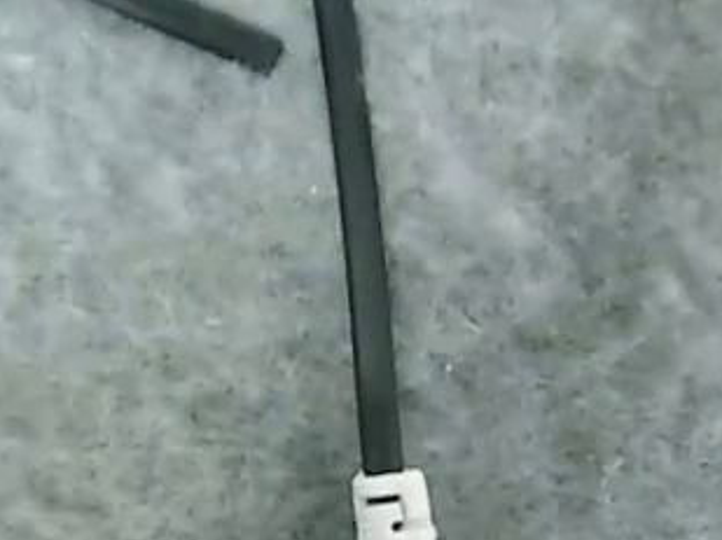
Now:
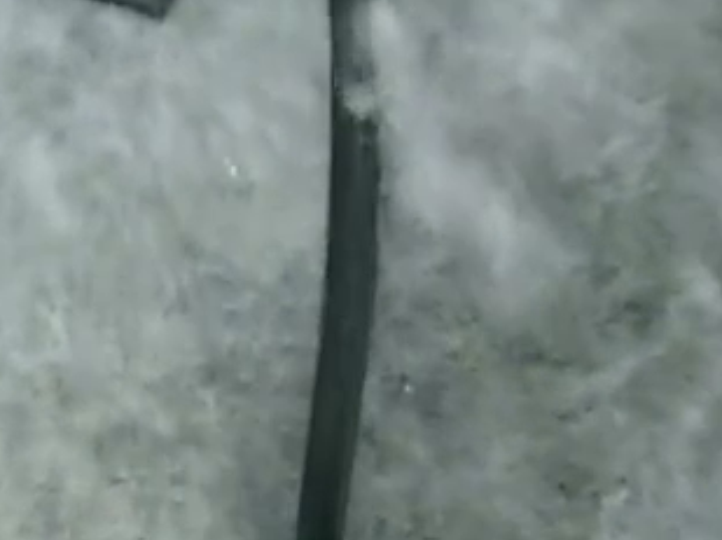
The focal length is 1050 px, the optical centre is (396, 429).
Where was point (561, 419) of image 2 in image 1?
[568, 396]
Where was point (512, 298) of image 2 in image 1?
[524, 294]
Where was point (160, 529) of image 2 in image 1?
[241, 486]
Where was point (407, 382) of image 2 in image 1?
[447, 361]
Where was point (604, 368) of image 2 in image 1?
[598, 351]
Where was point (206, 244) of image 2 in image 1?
[291, 244]
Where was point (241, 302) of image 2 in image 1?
[317, 292]
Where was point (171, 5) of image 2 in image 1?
[276, 67]
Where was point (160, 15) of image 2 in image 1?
[267, 72]
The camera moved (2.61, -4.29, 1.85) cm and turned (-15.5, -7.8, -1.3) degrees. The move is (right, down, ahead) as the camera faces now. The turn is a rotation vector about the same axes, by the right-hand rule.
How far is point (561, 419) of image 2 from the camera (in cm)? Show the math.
Match in image 1: (568, 396)
Lens distortion: small
With the camera's turn undone = (568, 396) rotated by (15.5, 7.8, 1.3) degrees = (736, 101)
Parallax in y = 101 - 419 = -318 px
Pixels from centre = 101 - 429 = -328 px
Depth = (focal length × move down - pixels from centre × move ahead) / parallax = (1050 × (-4.29) - (-328) × 1.85) / (-318) = (-4504.5 - (-606.8)) / (-318) = -3897.7 / (-318) = 12.3 cm
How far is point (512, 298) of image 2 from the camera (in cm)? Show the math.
Match in image 1: (524, 294)
Lens distortion: small
With the camera's turn undone = (524, 294) rotated by (15.5, 7.8, 1.3) degrees = (696, -17)
Parallax in y = -17 - 298 = -315 px
Pixels from centre = -17 - 429 = -446 px
Depth = (focal length × move down - pixels from centre × move ahead) / parallax = (1050 × (-4.29) - (-446) × 1.85) / (-315) = (-4504.5 - (-825.1)) / (-315) = -3679.4 / (-315) = 11.7 cm
